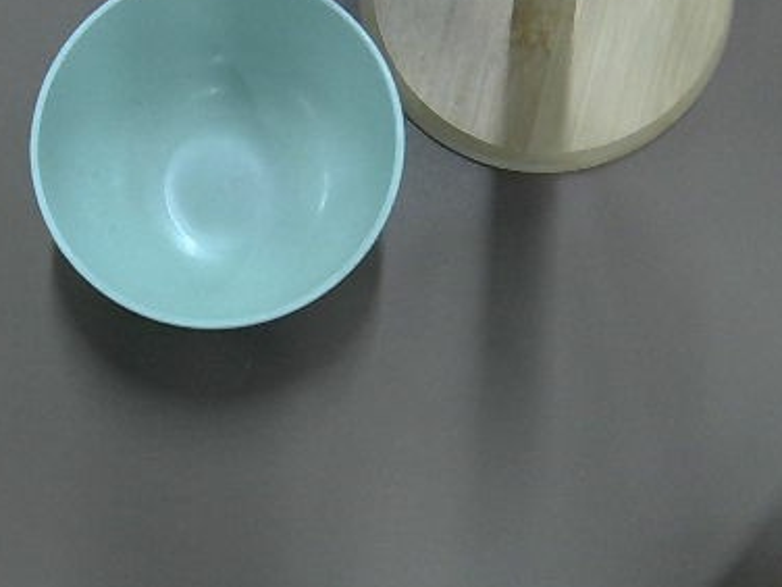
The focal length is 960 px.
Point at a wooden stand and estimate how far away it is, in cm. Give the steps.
Location: (550, 5)
Opposite edges: (367, 19), (728, 19)
Span in the image = 728 - 367 = 361 px
True span ~ 14.6 cm
Distance = focal length * true span / span in the image = 960 * 14.6 / 361 = 38.8 cm
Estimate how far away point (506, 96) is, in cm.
38.8
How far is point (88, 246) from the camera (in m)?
0.36
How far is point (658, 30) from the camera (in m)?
0.39
